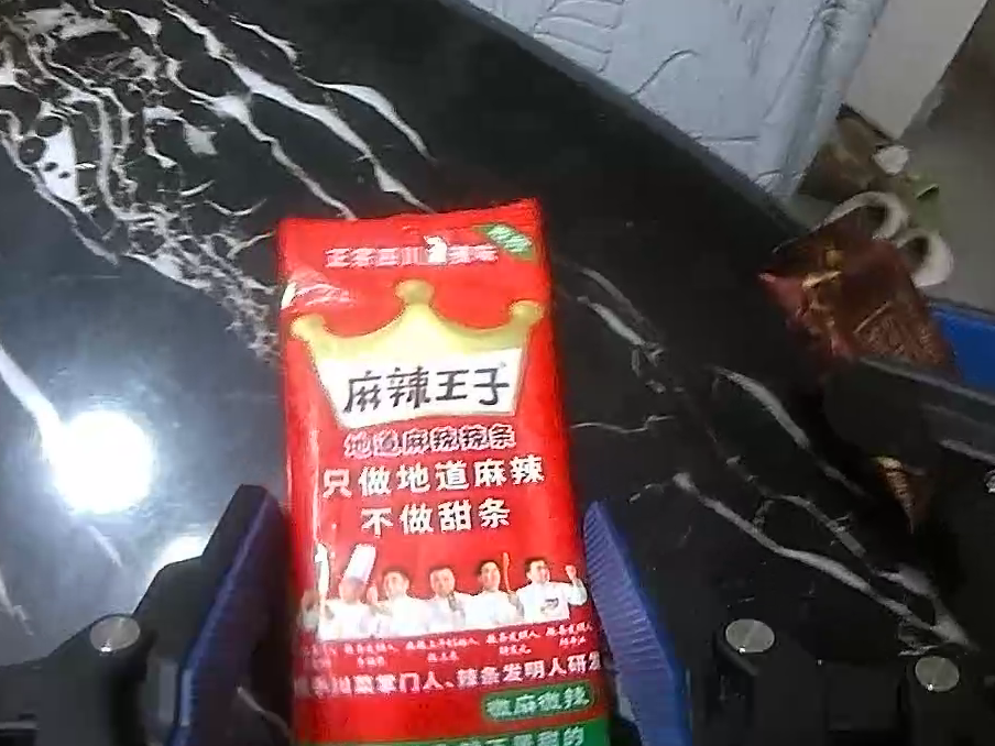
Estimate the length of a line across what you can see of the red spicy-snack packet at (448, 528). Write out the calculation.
Real span ≈ 4.9 cm
Opposite edges: (294, 542), (573, 518)
Apparent span = √((573 − 294)² + (542 − 518)²) = 280 px
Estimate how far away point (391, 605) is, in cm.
10.7
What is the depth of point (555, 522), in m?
0.115
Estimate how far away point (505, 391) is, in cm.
12.8
